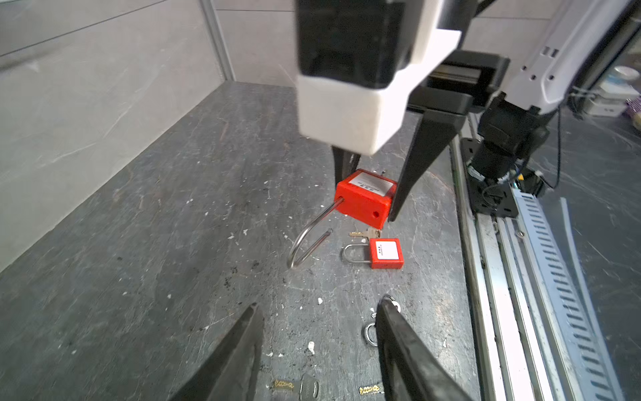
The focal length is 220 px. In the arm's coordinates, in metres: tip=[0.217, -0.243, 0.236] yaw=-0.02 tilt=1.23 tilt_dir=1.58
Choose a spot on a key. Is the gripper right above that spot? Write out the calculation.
Key: at (370, 236)
Going straight down, the gripper lands at: (335, 383)
Offset right in the image ≈ 0.069 m
Offset up in the image ≈ 0.177 m
Image right, in the arm's axes = (cos(yaw), sin(yaw)) = (cos(-0.02), sin(-0.02)) = (1.000, -0.020)
Image up, in the arm's axes = (-sin(yaw), cos(yaw)) = (0.020, 1.000)
Move = offset right * image right + offset up * image up = 0.069 * (1.000, -0.020) + 0.177 * (0.020, 1.000) = (0.073, 0.176) m
Target = tip + move = (0.217, -0.243) + (0.073, 0.176) = (0.290, -0.067) m
Distance to move = sqrt(0.073^2 + 0.176^2) = 0.191 m
Lined up (within 0.02 m)? 0.191 >= 0.02, so no
